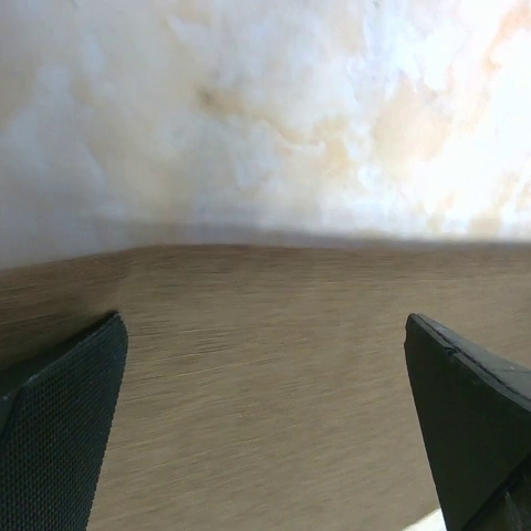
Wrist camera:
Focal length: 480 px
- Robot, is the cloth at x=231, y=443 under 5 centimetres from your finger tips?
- no
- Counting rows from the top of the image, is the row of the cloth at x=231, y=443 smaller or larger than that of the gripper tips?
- larger
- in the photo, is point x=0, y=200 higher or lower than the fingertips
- higher
